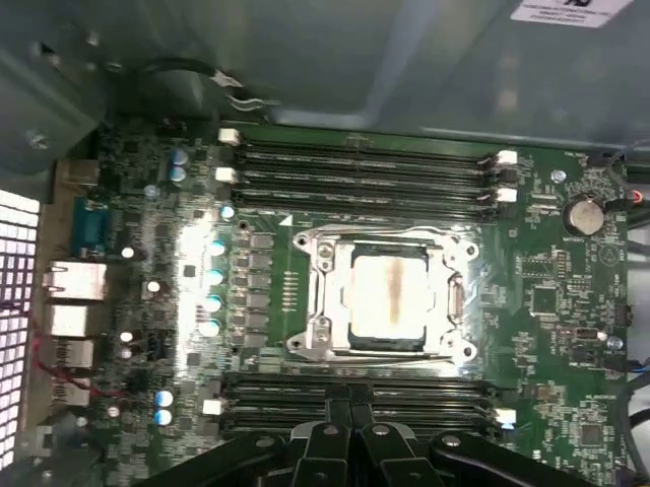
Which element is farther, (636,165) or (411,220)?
(636,165)

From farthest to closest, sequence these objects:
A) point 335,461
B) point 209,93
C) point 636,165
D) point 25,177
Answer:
point 636,165 → point 209,93 → point 25,177 → point 335,461

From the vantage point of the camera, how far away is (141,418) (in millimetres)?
209

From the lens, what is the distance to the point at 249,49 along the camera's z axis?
159 millimetres

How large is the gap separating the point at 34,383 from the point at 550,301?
0.266 m

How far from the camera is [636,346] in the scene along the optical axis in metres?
0.244

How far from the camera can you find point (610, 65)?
151 mm

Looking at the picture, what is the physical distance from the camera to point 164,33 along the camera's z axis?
0.150 m

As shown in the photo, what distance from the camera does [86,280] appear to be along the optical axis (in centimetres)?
18.3

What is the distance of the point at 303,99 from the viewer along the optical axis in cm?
20.3

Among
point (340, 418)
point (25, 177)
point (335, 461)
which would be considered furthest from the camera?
point (25, 177)

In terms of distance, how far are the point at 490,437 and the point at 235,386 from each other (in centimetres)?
13.6

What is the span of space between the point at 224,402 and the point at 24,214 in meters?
0.123

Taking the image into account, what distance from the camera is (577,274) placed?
232 mm

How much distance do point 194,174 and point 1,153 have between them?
89 mm

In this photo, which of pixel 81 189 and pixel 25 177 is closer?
pixel 25 177

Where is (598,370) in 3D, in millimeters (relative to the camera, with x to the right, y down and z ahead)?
(158, 70, 228)

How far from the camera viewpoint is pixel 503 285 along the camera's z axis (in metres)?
0.228

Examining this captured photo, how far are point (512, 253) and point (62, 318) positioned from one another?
0.769 ft

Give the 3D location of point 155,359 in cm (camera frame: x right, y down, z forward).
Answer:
(-8.9, 5.8, 21.0)

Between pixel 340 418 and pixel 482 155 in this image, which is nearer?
pixel 340 418

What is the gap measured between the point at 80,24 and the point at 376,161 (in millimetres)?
147

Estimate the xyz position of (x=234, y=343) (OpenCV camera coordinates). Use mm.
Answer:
(-48, 51, 214)
